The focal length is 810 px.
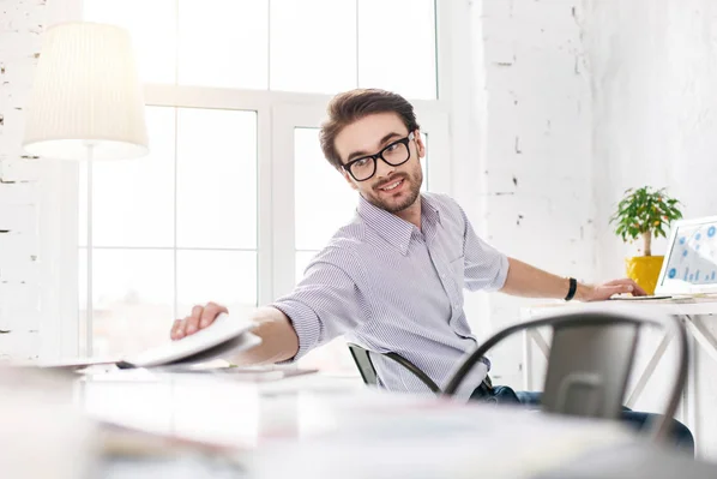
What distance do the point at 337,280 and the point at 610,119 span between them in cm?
182

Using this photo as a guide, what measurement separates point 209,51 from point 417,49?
824 mm

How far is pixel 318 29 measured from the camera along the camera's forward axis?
3.16 m

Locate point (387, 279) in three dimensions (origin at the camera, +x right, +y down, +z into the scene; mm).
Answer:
(63, 85, 1756)

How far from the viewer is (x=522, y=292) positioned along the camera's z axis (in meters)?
2.25

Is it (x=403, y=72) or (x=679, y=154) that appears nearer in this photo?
(x=679, y=154)

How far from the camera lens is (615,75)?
3.08 m

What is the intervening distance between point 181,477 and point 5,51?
8.97ft

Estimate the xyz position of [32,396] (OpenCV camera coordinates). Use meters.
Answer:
(-0.19, 0.09, 0.47)

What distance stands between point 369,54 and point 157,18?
2.67 ft

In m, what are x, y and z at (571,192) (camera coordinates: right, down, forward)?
(0.82, -0.18, 3.14)

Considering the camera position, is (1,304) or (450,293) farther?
(1,304)

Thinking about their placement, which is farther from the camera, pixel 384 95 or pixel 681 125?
pixel 681 125

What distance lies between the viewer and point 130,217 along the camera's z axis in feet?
9.53

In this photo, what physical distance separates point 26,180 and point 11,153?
0.34 feet

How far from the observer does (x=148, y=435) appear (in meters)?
0.35

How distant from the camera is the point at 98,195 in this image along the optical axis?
2897 millimetres

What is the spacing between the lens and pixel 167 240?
2.92 meters

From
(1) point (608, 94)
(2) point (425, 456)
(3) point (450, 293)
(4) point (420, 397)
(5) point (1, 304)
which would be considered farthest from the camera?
(1) point (608, 94)

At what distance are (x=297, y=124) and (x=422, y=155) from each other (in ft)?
3.66

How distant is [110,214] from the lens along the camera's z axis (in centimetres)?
289

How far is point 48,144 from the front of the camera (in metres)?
2.39

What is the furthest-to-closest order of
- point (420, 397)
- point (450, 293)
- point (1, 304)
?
point (1, 304)
point (450, 293)
point (420, 397)
